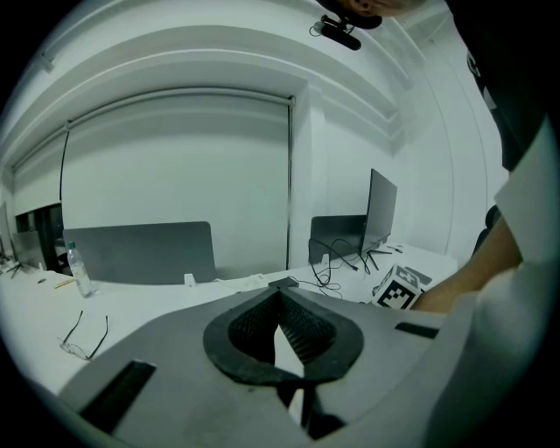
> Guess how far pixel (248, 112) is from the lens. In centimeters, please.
around 64.7 cm
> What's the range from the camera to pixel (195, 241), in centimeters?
around 41.9 cm
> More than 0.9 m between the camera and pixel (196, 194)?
no
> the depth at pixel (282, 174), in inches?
around 31.1 in
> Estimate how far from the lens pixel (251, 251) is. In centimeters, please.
around 79.0 cm
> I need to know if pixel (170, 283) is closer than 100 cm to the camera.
yes
